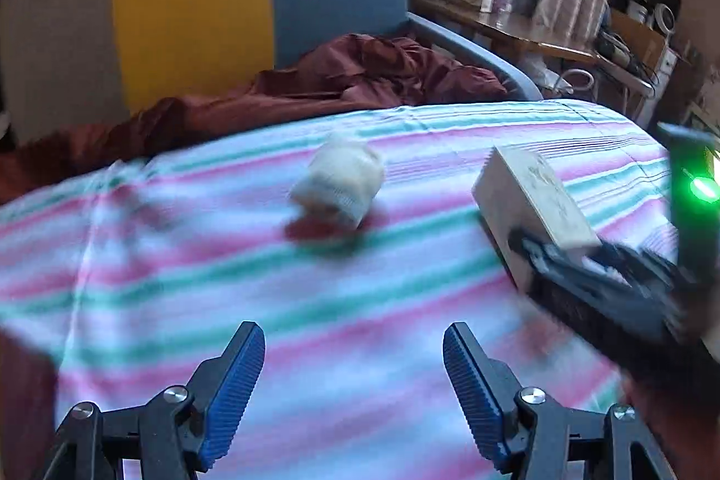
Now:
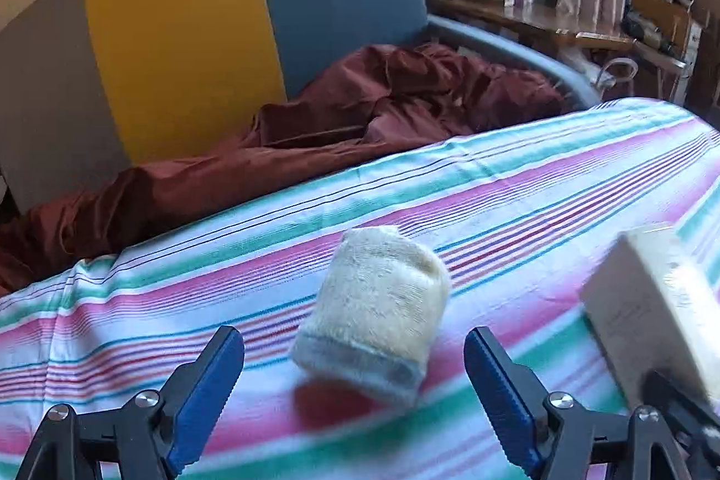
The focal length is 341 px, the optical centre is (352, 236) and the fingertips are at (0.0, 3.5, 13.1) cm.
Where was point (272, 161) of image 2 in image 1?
[274, 105]
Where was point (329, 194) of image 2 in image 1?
[314, 128]
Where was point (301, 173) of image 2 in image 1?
[294, 115]
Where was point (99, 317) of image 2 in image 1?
[140, 191]
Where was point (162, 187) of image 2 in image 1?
[193, 112]
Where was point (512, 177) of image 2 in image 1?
[441, 132]
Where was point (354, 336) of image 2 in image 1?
[329, 180]
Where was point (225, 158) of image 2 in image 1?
[239, 99]
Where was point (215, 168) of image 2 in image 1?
[233, 105]
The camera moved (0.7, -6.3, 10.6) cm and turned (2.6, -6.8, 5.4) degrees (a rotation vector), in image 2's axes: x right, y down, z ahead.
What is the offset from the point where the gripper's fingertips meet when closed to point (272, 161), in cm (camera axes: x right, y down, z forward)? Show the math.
Same point in image 1: (274, 105)
Lens distortion: too large to triangulate
Estimated depth ≈ 25.7 cm
Right of the camera ≈ -6.3 cm
Down from the camera ≈ -5.8 cm
Offset = (right, down, depth) - fingertips = (-6.3, -5.8, 25.7) - (0.0, 3.5, 13.1) = (-6.3, -9.3, 12.6) cm
Is that point where the fingertips would close? no
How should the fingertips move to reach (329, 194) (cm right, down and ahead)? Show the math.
Same point in image 1: (314, 128)
Lens distortion: too large to triangulate
Estimated depth ≈ 23.4 cm
Right of the camera = (x - centre x) × depth / focal length = (329 - 352) × 23.4 / 341 = -1.6 cm
Down from the camera = (y - centre y) × depth / focal length = (194 - 236) × 23.4 / 341 = -2.9 cm
Offset = (right, down, depth) - fingertips = (-1.6, -2.9, 23.4) - (0.0, 3.5, 13.1) = (-1.6, -6.4, 10.3) cm
Is that point where the fingertips would close? no
